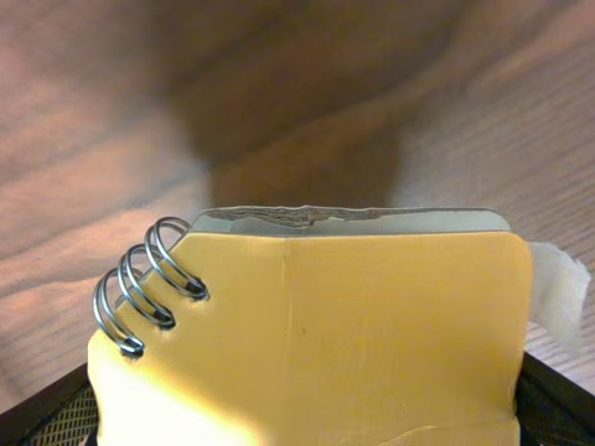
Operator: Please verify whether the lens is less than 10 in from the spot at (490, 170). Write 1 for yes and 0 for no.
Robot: 1
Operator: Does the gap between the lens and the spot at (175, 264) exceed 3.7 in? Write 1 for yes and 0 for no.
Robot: 0
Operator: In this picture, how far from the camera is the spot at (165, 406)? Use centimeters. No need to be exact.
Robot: 7
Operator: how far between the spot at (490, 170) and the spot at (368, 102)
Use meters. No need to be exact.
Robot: 0.05
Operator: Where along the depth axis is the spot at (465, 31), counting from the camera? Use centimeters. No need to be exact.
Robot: 12
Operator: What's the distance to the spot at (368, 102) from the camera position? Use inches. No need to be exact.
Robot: 5
